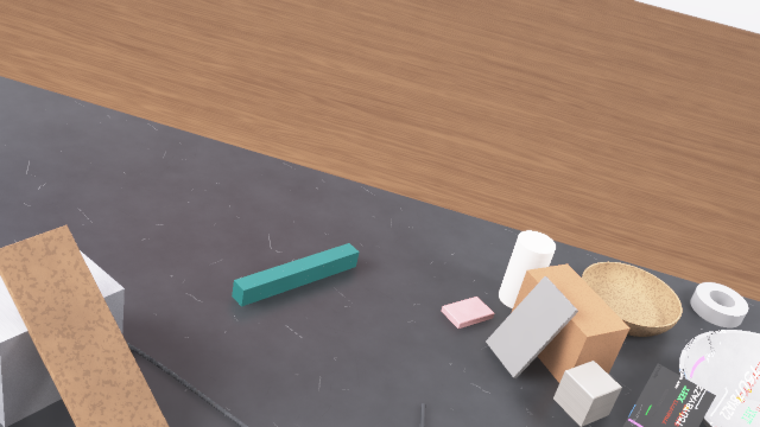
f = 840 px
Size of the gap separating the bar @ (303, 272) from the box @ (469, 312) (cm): 11.3 cm
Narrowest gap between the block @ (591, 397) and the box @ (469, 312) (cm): 12.3 cm
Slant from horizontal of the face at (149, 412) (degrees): 39 deg
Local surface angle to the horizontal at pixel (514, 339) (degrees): 59 deg
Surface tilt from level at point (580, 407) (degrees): 90 deg
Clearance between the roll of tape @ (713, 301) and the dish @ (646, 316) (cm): 3.9 cm
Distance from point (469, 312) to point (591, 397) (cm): 17.5 cm
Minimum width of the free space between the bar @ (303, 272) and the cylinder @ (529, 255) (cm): 17.0 cm
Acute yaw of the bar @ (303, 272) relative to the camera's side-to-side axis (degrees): 40 deg
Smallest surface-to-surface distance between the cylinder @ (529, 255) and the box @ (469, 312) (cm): 3.1 cm
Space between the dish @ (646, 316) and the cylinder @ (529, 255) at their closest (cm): 5.4 cm
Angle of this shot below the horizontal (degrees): 32 deg
